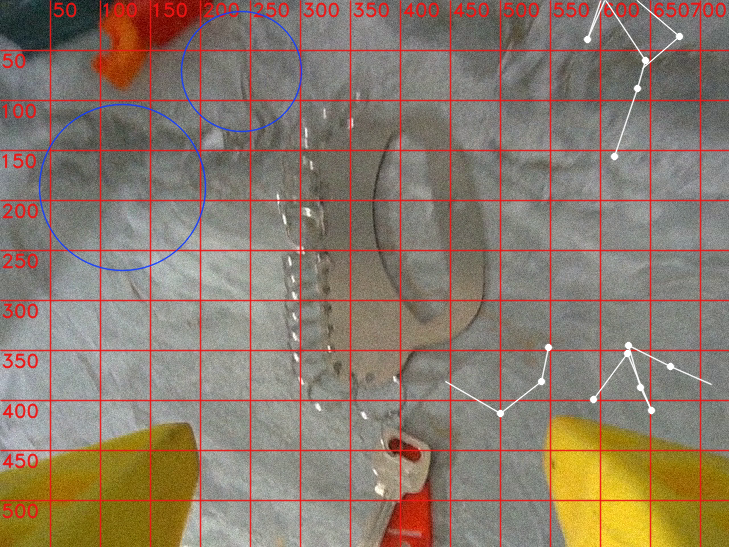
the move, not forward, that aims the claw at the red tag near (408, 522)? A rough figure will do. Right: 16 millimetres, down: 90 millimetres
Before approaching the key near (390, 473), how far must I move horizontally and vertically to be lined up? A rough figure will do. Right: 10 millimetres, down: 81 millimetres
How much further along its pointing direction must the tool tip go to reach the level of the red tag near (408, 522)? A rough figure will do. 46 millimetres
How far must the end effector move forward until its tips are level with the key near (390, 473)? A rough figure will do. 61 millimetres
